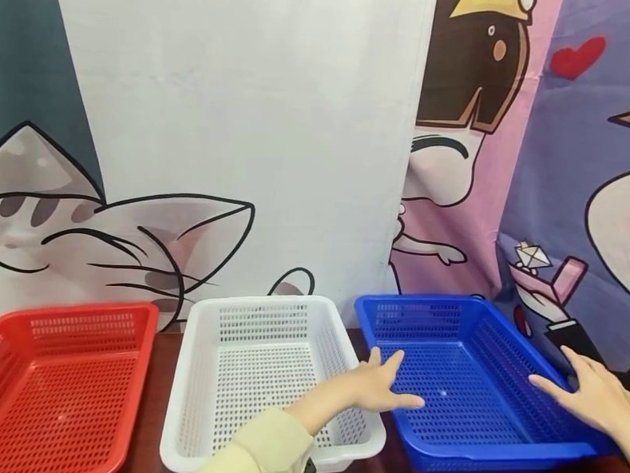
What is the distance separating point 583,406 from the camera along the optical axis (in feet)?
1.518

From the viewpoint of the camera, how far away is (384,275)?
743mm

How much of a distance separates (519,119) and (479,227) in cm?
20.6

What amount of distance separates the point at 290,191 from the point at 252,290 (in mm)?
240

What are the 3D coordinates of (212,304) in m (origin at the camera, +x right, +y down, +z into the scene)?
(-0.190, 0.141, 0.678)

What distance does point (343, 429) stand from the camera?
0.542m

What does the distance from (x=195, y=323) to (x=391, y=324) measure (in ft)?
1.271

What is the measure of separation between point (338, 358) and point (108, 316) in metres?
0.424

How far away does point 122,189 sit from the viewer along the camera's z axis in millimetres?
588

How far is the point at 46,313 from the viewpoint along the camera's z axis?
62.2 cm

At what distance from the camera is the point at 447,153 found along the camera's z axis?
615 mm

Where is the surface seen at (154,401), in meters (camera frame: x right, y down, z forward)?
(-0.261, 0.297, 0.585)

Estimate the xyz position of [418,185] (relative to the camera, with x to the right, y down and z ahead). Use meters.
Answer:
(0.182, -0.100, 0.672)

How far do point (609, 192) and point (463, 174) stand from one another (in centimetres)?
19.0

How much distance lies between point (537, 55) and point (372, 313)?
53.8 cm

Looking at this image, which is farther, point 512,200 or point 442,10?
point 512,200

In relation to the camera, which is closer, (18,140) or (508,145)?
(18,140)

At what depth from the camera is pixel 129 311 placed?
64.3 cm

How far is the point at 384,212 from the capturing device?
2.207 ft

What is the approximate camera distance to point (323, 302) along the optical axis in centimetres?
70.8
